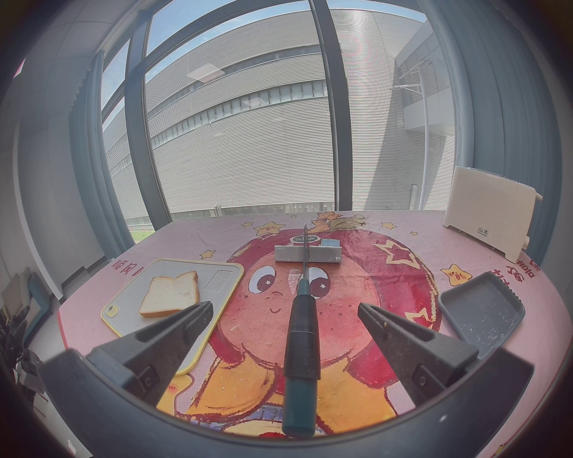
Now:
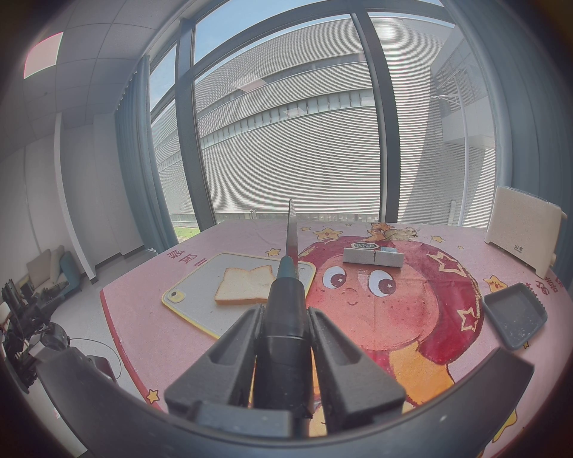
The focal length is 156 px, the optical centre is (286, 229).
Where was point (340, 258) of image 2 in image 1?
[273, 255]
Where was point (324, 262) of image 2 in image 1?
[256, 262]
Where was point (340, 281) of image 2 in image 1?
[267, 283]
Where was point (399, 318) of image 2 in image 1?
[327, 327]
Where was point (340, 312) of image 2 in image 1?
[260, 322]
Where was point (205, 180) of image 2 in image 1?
[157, 179]
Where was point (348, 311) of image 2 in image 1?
[268, 320]
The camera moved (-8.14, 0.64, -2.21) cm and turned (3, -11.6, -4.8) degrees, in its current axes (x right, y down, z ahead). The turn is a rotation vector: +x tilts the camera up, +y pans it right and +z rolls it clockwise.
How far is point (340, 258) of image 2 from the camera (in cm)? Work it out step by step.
Same point in image 1: (273, 255)
Lens distortion: small
Without the rotation = (273, 255) rotated by (-3, 11.6, 4.8) degrees = (302, 264)
Disparity in x = 302 − 340 = -38 px
Pixels from centre = 302 − 286 = 16 px
Depth = (focal length × move right − pixels from centre × move ahead) ÷ disparity = (156 × (-8.14) − 16 × (-2.21)) ÷ (-38) = (-1269.84 − (-35.36)) ÷ (-38) = -1234.48 ÷ (-38) = 32.5 cm
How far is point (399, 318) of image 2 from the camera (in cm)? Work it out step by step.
Same point in image 1: (327, 327)
Lens distortion: too large to triangulate
Depth by eye ≈ 15.9 cm
